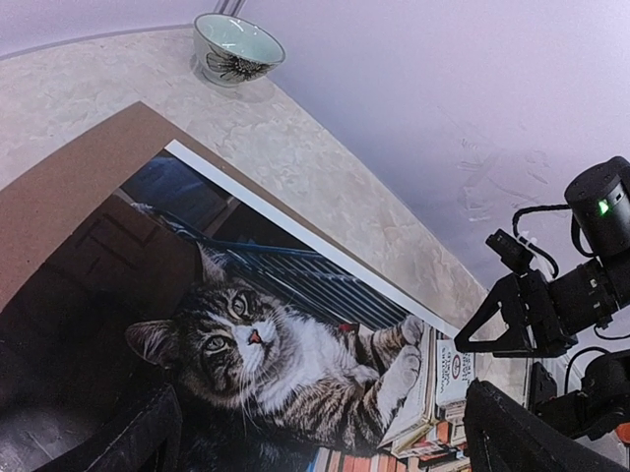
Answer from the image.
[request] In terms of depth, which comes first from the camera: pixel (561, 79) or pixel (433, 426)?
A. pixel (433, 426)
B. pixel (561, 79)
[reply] A
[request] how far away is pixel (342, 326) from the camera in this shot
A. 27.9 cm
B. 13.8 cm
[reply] A
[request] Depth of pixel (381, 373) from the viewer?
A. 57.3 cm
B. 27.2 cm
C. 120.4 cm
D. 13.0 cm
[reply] B
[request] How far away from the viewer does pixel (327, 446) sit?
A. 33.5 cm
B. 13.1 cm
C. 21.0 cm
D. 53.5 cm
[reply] C
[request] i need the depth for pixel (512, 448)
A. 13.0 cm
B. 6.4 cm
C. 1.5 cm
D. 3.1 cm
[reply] B
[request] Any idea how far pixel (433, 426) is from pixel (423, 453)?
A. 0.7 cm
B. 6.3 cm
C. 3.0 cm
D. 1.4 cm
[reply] C
